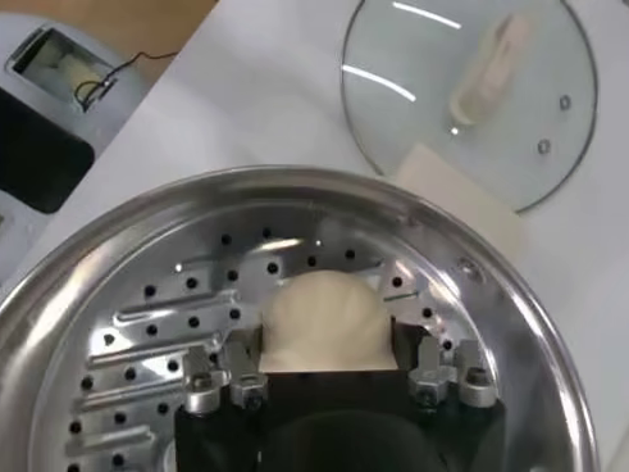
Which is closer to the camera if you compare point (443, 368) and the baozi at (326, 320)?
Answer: point (443, 368)
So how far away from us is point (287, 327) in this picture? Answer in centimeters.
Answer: 23.6 cm
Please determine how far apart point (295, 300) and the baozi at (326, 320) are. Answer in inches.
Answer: 0.8 in
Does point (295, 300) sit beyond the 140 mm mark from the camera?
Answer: yep
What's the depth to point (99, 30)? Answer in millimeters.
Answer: 1232 mm
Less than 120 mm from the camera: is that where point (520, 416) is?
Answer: nope
